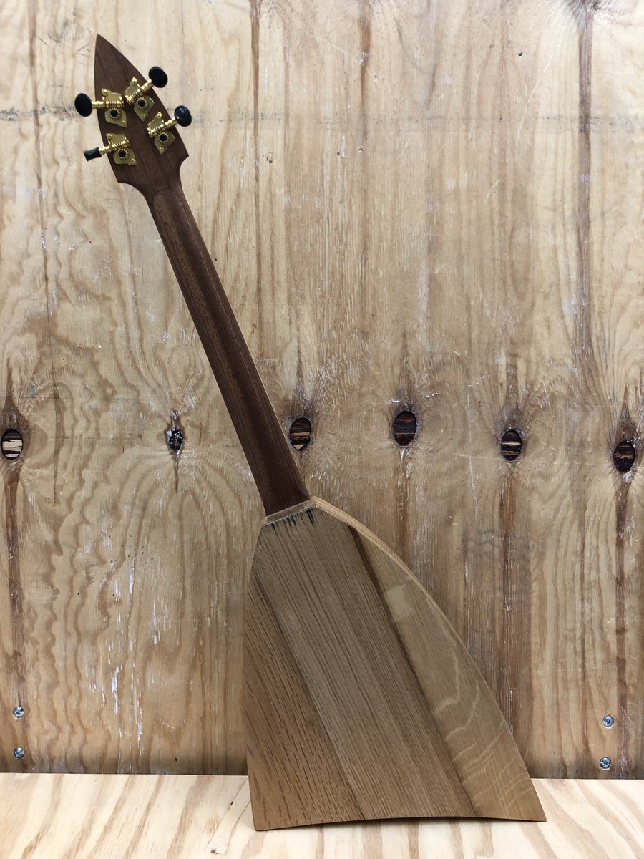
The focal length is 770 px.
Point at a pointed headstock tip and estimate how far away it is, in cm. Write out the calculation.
Position in the image: (138, 116)
Edge pixels: (99, 34), (160, 190)
Size in pixels = sqrt((160 - 99)^2 + (190 - 34)^2) = 168 px
Real size ≈ 13.7 cm
Distance = focal length * real size / size in pixels = 770 * 13.7 / 168 = 62.8 cm
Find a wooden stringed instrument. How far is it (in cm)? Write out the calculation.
Position in the image: (317, 577)
Edge pixels: (100, 36), (419, 812)
Size in pixels = sqrt((419 - 100)^2 + (812 - 36)^2) = 839 px
Real size ≈ 73.4 cm
Distance = focal length * real size / size in pixels = 770 * 73.4 / 839 = 67.4 cm
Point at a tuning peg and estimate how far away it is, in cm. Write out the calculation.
Position in the image: (142, 89)
Edge pixels: (134, 111), (159, 69)
Size in pixels = sqrt((159 - 134)^2 + (111 - 69)^2) = 49 px
Real size ≈ 3.9 cm
Distance = focal length * real size / size in pixels = 770 * 3.9 / 49 = 61.3 cm
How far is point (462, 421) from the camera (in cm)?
74.1
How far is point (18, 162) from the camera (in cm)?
73.3
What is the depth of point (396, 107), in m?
0.724
